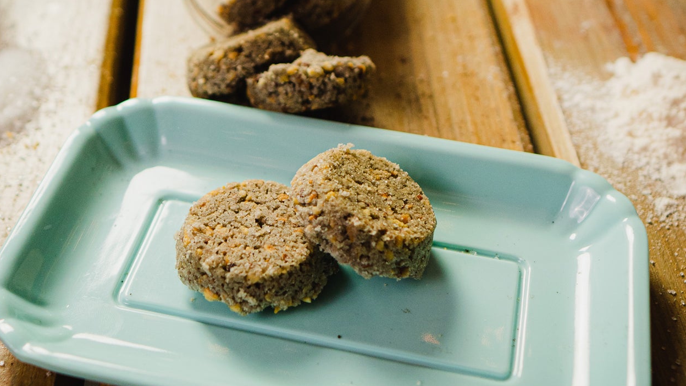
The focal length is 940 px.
The true width of the cookie on tray at (250, 249) is 2 inches.
